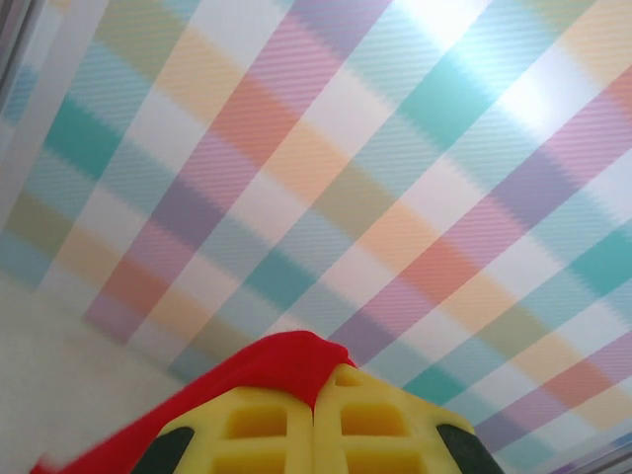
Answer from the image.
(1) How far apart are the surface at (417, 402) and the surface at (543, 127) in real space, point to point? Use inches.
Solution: They're about 20.9 in apart.
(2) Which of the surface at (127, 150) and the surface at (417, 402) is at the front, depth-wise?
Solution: The surface at (417, 402), it seems.
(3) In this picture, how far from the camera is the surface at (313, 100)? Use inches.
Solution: 19.5 in or so.
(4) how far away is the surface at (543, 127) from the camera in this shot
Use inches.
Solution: The camera is 19.3 in from the surface at (543, 127).
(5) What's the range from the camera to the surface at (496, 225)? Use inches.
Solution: It's roughly 21.7 in from the lens.
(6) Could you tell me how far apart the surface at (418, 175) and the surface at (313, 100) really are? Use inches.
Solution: Best guess: 6.8 in.
